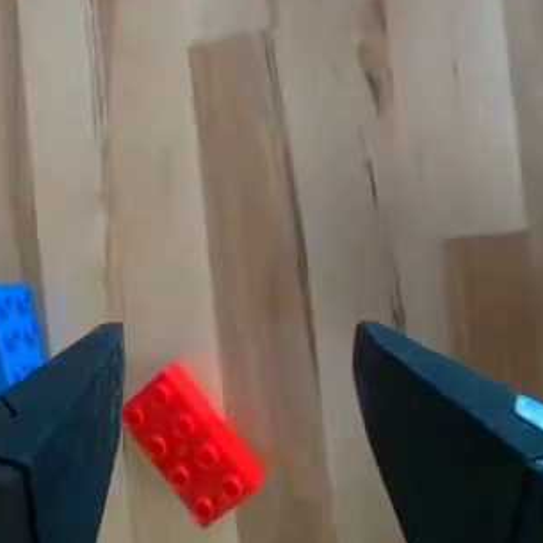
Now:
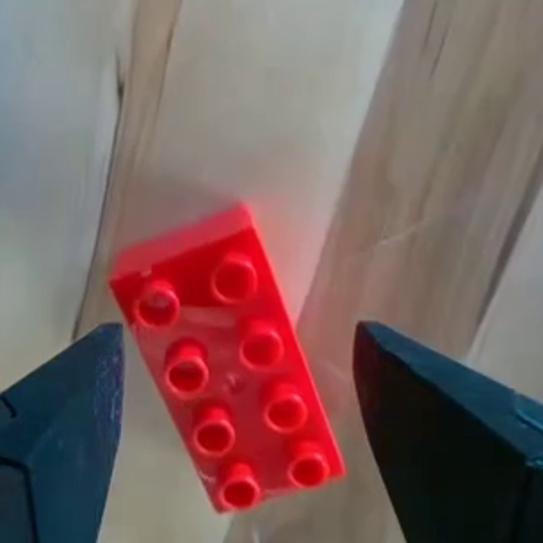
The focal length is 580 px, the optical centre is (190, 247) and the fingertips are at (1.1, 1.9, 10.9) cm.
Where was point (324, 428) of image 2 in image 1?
[232, 461]
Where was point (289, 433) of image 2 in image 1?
[212, 469]
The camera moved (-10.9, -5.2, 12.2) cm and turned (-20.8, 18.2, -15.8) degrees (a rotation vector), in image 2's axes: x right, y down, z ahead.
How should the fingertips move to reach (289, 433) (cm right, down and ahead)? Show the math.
Match in image 1: (212, 469)
Lens distortion: small
Corrected for the turn = (212, 469) rotated by (20.8, -18.2, 15.8) degrees = (-4, 227)
Shift in x = -4 - 289 = -293 px
Pixels from centre = -4 - 190 = -194 px
Depth = (focal length * move right - pixels from centre * move ahead) / shift = (580 * (-10.9) - (-194) * 12.2) / (-293) = (-6322 - (-2366.8)) / (-293) = -3955.2 / (-293) = 13.5 cm
Right of the camera = (x - centre x) * depth / focal length = (289 - 190) * 13.5 / 580 = 2.3 cm
Down from the camera = (y - centre y) * depth / focal length = (433 - 247) * 13.5 / 580 = 4.3 cm
From the fingertips = (right, down, depth) - fingertips = (2.3, 4.3, 13.5) - (1.1, 1.9, 10.9) = (1.2, 2.4, 2.6) cm
Would closing now pinch that exact spot? no
